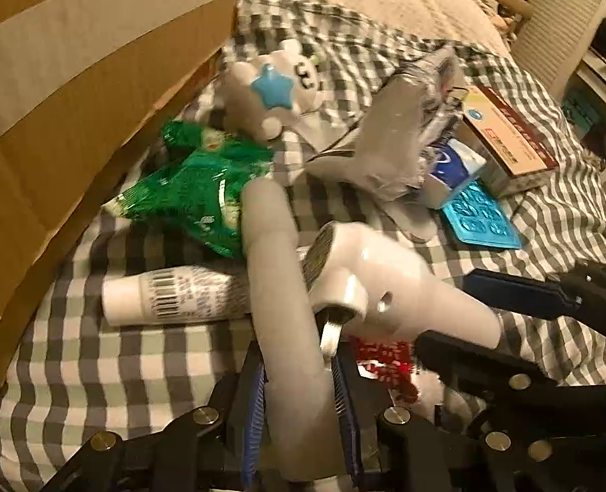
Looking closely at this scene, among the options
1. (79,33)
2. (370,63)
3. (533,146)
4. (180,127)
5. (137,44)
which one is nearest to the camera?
(79,33)

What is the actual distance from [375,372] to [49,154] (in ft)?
0.479

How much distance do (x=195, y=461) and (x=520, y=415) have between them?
96 millimetres

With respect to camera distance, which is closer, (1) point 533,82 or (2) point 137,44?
(2) point 137,44

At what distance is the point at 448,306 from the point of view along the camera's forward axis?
0.409 feet

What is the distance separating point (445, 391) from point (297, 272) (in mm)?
92

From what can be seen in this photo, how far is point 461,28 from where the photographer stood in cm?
33.6

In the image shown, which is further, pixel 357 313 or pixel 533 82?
pixel 533 82

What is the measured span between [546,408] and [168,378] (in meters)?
0.134

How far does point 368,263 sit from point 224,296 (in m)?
0.058

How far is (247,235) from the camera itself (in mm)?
132

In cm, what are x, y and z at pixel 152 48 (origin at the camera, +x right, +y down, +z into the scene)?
(-6.2, -8.4, 11.4)

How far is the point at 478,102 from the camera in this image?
24.5 cm

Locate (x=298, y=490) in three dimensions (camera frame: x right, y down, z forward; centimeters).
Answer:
(-0.1, 9.0, 10.2)

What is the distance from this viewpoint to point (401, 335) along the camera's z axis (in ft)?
0.406

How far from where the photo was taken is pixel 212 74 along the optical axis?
0.716ft

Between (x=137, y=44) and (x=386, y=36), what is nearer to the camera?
(x=137, y=44)

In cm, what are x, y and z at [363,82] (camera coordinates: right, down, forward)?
(5.2, -14.1, 26.5)

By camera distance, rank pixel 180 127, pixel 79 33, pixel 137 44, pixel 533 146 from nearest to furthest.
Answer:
pixel 79 33 → pixel 137 44 → pixel 180 127 → pixel 533 146

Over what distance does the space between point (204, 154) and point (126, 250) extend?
58 millimetres

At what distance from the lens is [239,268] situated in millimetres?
142

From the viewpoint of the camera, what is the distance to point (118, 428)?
0.102 metres

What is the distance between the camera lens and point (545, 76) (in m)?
1.674
